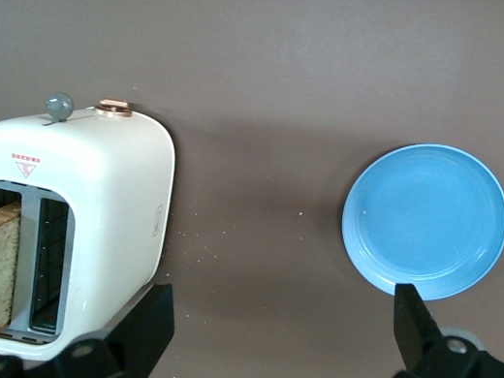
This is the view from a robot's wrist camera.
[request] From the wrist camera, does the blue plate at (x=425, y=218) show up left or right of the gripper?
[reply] right
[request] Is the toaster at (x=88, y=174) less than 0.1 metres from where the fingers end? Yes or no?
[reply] no
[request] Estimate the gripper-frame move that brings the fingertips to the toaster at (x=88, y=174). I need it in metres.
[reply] left: 0.173 metres, up: 0.028 metres, forward: 0.150 metres
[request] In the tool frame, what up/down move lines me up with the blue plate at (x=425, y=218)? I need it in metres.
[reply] down: 0.051 metres
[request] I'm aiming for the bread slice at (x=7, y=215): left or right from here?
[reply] left
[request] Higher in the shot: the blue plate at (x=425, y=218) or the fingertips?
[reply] the blue plate at (x=425, y=218)
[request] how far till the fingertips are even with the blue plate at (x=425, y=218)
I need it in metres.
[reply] 0.303 metres
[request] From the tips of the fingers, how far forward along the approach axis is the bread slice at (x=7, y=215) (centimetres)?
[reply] 15.3 centimetres
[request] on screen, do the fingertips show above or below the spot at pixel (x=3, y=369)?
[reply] above
